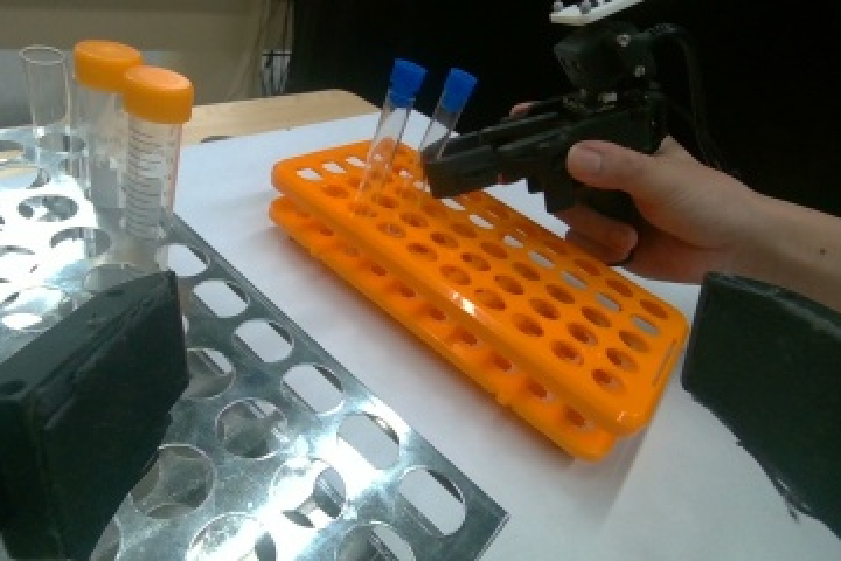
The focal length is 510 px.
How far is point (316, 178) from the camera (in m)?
0.31
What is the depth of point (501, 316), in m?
0.25
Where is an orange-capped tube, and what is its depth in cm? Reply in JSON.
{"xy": [160, 92], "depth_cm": 15.4}
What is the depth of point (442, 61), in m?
1.24
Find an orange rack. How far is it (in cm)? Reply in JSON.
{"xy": [557, 333], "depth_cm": 25.1}
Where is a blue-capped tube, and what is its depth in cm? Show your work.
Position in the image: (409, 73)
Opposite edges: (366, 200), (411, 64)
Apparent span = √((411 − 366)² + (200 − 64)²) = 143 px
Real span ≈ 7.7 cm
Distance = focal length × real span / apparent span = 510 × 7.7 / 143 = 27.5 cm
